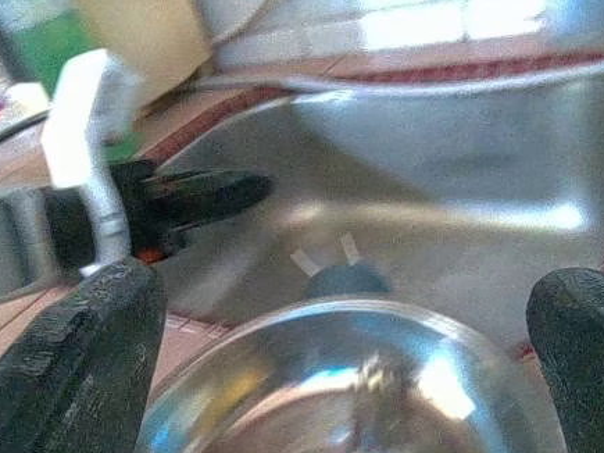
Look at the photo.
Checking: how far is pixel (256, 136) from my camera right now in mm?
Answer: 585 mm.
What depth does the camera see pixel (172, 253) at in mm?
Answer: 318 mm.
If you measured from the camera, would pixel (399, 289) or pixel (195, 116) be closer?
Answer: Pixel (399, 289).
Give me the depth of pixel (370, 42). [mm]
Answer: 585 mm.
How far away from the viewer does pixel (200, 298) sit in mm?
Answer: 549 mm.
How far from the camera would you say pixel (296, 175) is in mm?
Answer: 605 mm.
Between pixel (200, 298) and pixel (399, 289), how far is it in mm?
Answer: 194 mm.
